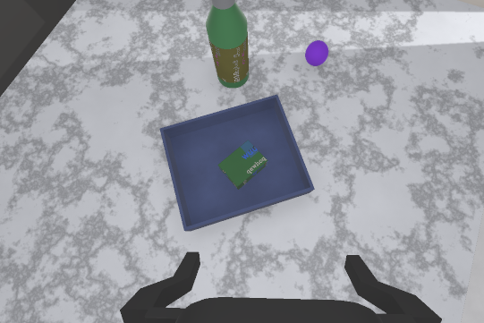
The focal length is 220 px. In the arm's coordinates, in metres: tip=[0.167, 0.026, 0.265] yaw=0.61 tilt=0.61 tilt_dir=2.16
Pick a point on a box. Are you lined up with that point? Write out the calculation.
Box: pixel (242, 164)
Spot straight below the gripper: (262, 246)
Error right in the picture ≈ -0.032 m
Error up in the picture ≈ 0.121 m
Picture right, in the arm's axes = (cos(yaw), sin(yaw)) = (cos(0.61), sin(0.61)) = (0.820, 0.573)
Picture up, in the arm's axes = (-sin(yaw), cos(yaw)) = (-0.573, 0.820)
Move = error right · picture right + error up · picture up = -0.032 · (0.820, 0.573) + 0.121 · (-0.573, 0.820) = (-0.096, 0.081) m
Target = tip + move = (0.167, 0.026) + (-0.096, 0.081) = (0.071, 0.107) m
Distance to move = √((-0.096)² + 0.081²) = 0.126 m
Lined up (within 0.02 m)? 0.126 ≥ 0.02, so no
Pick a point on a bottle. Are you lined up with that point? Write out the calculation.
Bottle: pixel (227, 35)
Spot straight below the gripper: (262, 246)
Error right in the picture ≈ -0.053 m
Error up in the picture ≈ 0.277 m
Picture right, in the arm's axes = (cos(yaw), sin(yaw)) = (cos(0.61), sin(0.61)) = (0.820, 0.573)
Picture up, in the arm's axes = (-sin(yaw), cos(yaw)) = (-0.573, 0.820)
Move = error right · picture right + error up · picture up = -0.053 · (0.820, 0.573) + 0.277 · (-0.573, 0.820) = (-0.202, 0.197) m
Target = tip + move = (0.167, 0.026) + (-0.202, 0.197) = (-0.035, 0.223) m
Distance to move = √((-0.202)² + 0.197²) = 0.282 m
Lined up (within 0.02 m)? 0.282 ≥ 0.02, so no
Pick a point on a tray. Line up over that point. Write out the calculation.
Tray: pixel (218, 140)
Spot straight below the gripper: (262, 246)
Error right in the picture ≈ -0.075 m
Error up in the picture ≈ 0.170 m
Picture right, in the arm's axes = (cos(yaw), sin(yaw)) = (cos(0.61), sin(0.61)) = (0.820, 0.573)
Picture up, in the arm's axes = (-sin(yaw), cos(yaw)) = (-0.573, 0.820)
Move = error right · picture right + error up · picture up = -0.075 · (0.820, 0.573) + 0.170 · (-0.573, 0.820) = (-0.159, 0.096) m
Target = tip + move = (0.167, 0.026) + (-0.159, 0.096) = (0.008, 0.122) m
Distance to move = √((-0.159)² + 0.096²) = 0.186 m
Already lined up (within 0.02 m)? 0.186 ≥ 0.02, so no
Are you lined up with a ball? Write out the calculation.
Ball: pixel (317, 53)
Spot straight below the gripper: (262, 246)
Error right in the picture ≈ 0.089 m
Error up in the picture ≈ 0.317 m
Picture right, in the arm's axes = (cos(yaw), sin(yaw)) = (cos(0.61), sin(0.61)) = (0.820, 0.573)
Picture up, in the arm's axes = (-sin(yaw), cos(yaw)) = (-0.573, 0.820)
Move = error right · picture right + error up · picture up = 0.089 · (0.820, 0.573) + 0.317 · (-0.573, 0.820) = (-0.109, 0.311) m
Target = tip + move = (0.167, 0.026) + (-0.109, 0.311) = (0.058, 0.337) m
Distance to move = √((-0.109)² + 0.311²) = 0.330 m
Lined up (within 0.02 m)? 0.330 ≥ 0.02, so no
